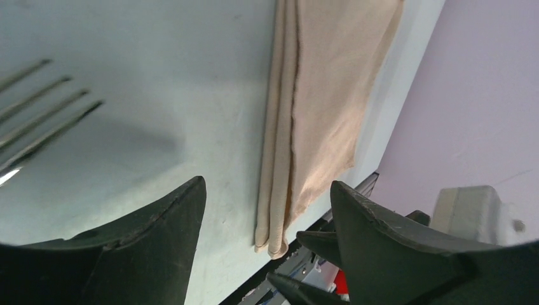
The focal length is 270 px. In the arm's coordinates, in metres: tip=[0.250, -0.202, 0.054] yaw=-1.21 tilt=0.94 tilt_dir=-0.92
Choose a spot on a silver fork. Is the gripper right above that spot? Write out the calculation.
Silver fork: pixel (30, 124)
Where the gripper would land: (207, 154)
Gap right in the picture: about -0.071 m
Gap up in the picture: about 0.057 m
Picture right, in the arm's axes = (cos(yaw), sin(yaw)) = (cos(-1.21), sin(-1.21)) = (0.353, -0.936)
Picture up, in the arm's axes = (-sin(yaw), cos(yaw)) = (0.936, 0.353)
Move = gap right * picture right + gap up * picture up = -0.071 * (0.353, -0.936) + 0.057 * (0.936, 0.353) = (0.028, 0.087) m
Target = tip + move = (0.250, -0.202) + (0.028, 0.087) = (0.278, -0.115) m
Length of the move = sqrt(0.028^2 + 0.087^2) = 0.091 m
Lined up (within 0.02 m)? 0.091 >= 0.02, so no
